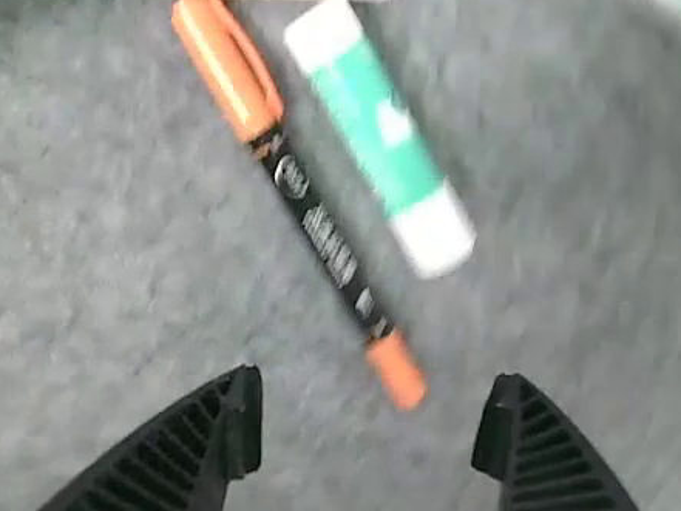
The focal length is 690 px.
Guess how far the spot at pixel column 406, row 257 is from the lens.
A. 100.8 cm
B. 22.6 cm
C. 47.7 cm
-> B. 22.6 cm
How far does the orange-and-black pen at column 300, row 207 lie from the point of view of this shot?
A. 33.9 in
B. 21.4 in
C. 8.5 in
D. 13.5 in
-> C. 8.5 in
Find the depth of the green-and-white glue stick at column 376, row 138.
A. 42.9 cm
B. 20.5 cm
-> B. 20.5 cm
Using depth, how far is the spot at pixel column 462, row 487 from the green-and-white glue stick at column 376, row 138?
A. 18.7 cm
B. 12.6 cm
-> B. 12.6 cm
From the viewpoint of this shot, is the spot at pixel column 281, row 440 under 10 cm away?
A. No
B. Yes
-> A. No
